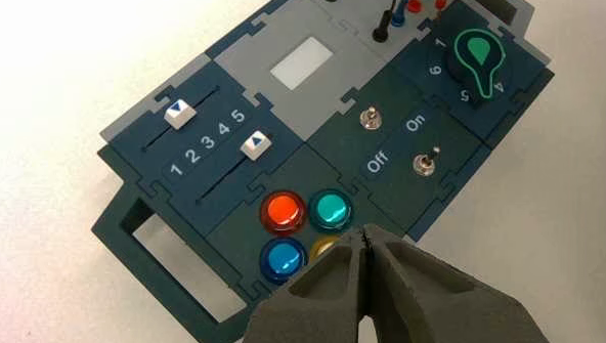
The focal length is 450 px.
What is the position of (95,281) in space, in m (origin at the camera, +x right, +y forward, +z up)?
(-0.170, 0.377, -0.091)

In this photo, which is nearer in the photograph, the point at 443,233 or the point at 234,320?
the point at 234,320

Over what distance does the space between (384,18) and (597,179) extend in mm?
280

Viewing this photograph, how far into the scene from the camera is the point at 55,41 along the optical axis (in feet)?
1.476

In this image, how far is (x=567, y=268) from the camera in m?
0.399

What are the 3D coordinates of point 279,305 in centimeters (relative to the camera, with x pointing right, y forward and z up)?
(-0.4, 8.5, -2.5)

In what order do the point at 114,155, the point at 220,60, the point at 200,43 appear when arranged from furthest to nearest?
the point at 200,43 → the point at 220,60 → the point at 114,155

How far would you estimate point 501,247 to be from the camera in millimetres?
403

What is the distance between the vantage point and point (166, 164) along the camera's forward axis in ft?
1.054

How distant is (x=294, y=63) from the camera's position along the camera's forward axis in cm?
35.5

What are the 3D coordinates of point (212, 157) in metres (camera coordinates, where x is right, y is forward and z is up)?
(-0.064, 0.325, 0.010)

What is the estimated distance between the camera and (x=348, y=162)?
0.329m

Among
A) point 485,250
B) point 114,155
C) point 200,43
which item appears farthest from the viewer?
point 200,43

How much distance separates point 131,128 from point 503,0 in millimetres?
335

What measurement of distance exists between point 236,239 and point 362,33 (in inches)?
7.78

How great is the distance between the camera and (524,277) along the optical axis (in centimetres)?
39.4

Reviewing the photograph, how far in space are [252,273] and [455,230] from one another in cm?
20.5

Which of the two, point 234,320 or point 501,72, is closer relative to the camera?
point 234,320

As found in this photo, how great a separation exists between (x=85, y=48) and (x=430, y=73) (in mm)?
333

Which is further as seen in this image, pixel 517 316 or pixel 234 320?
pixel 234 320

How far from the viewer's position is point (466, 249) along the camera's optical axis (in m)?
0.400

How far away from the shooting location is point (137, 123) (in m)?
0.331

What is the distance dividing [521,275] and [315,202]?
0.724 ft
